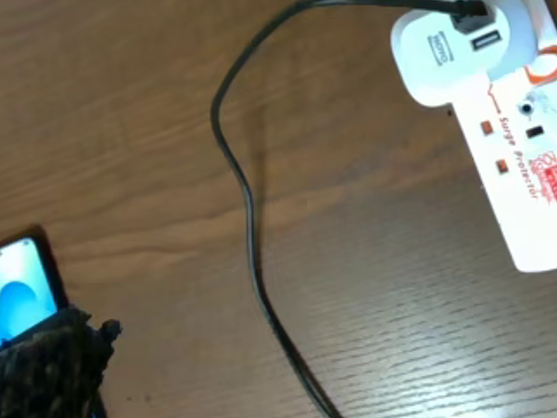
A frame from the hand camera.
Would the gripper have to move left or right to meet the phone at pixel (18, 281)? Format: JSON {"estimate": "left"}
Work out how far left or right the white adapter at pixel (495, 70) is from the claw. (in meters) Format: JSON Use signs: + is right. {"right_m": 0.066}
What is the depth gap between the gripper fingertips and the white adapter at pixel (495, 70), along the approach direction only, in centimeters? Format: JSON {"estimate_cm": 18.9}
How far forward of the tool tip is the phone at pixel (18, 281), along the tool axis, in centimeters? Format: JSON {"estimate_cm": 26.3}
